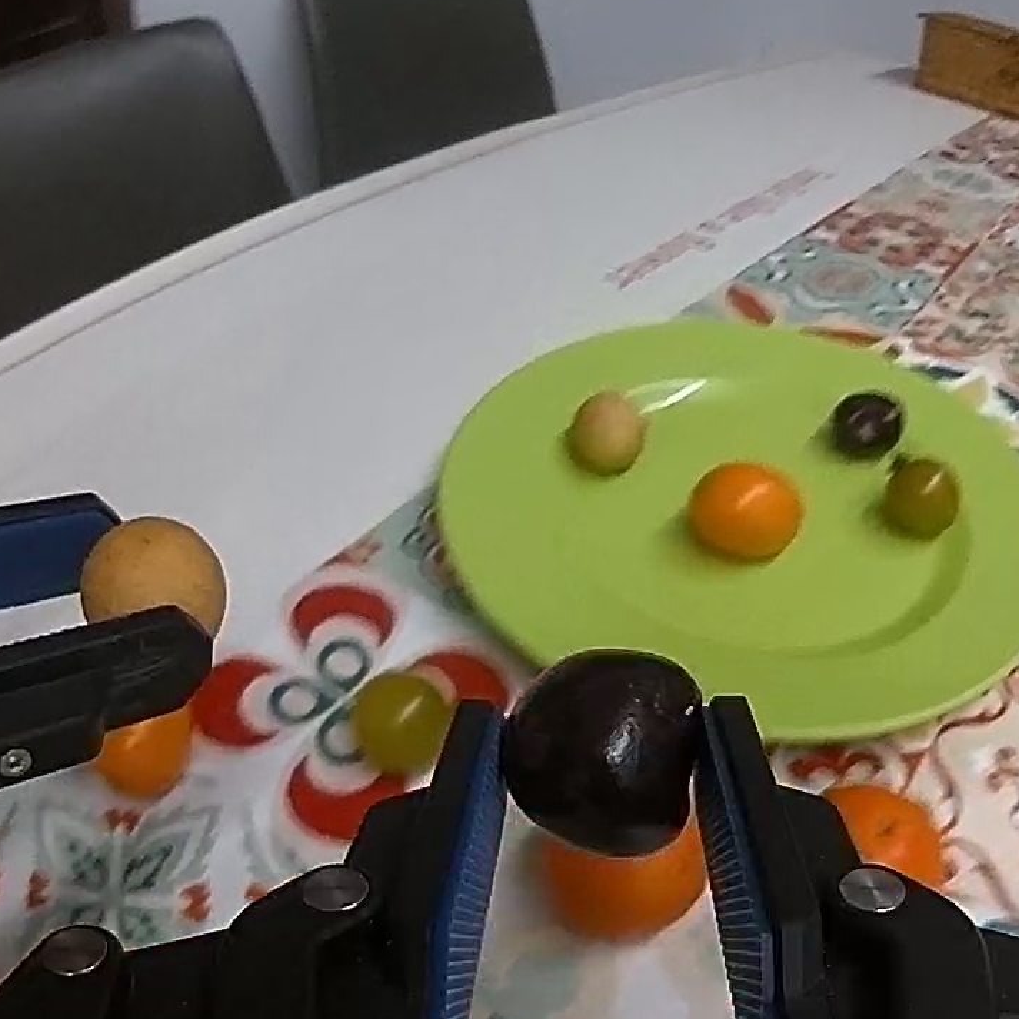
width (the orange fruit seen at (742,503)) (centimeters): 3.8
estimated 3D distance, the green plate seen at (869,626) to the dark plum-like fruit seen at (599,749) (centimeters): 18.8
nearer item, the orange fruit seen at (742,503) vs the green fruit seen at (400,716): green fruit
